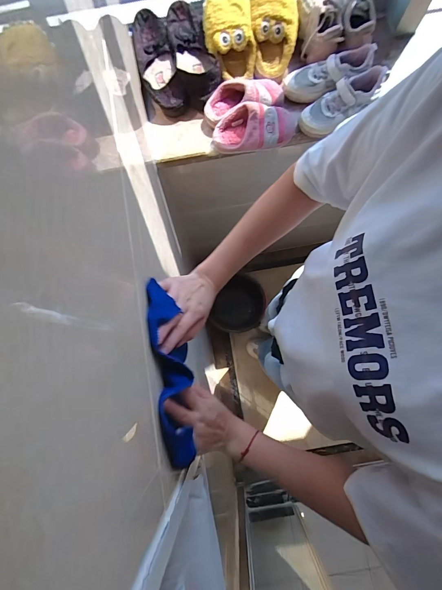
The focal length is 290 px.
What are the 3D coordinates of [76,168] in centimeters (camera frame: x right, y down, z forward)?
(-31.7, -27.8, 64.0)

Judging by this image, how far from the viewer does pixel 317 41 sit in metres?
0.636

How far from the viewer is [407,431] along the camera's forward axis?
0.740 ft

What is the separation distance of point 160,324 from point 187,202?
0.624 meters

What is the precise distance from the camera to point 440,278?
22.2 centimetres

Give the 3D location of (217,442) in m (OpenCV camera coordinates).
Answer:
(-0.005, 0.216, 0.429)

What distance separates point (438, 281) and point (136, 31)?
79.6 cm

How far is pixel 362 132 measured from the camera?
0.301m

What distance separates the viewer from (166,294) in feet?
1.267

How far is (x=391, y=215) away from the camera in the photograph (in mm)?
256

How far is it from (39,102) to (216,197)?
1.584 ft

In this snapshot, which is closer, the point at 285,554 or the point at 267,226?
the point at 267,226

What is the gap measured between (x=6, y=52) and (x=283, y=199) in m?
0.675

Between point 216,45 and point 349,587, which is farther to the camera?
point 349,587

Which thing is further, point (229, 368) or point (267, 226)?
point (229, 368)

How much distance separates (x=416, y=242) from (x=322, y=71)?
0.600 metres

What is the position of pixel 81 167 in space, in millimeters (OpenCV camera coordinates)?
(-308, -281, 646)

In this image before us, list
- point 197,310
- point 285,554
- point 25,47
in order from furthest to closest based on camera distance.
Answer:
point 285,554, point 25,47, point 197,310

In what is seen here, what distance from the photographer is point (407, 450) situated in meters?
0.230

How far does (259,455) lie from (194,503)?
0.376 feet

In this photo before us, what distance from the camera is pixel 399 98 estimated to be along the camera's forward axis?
260mm

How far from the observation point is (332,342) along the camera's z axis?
28.7 centimetres

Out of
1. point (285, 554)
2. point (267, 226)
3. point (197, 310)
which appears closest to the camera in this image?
point (197, 310)
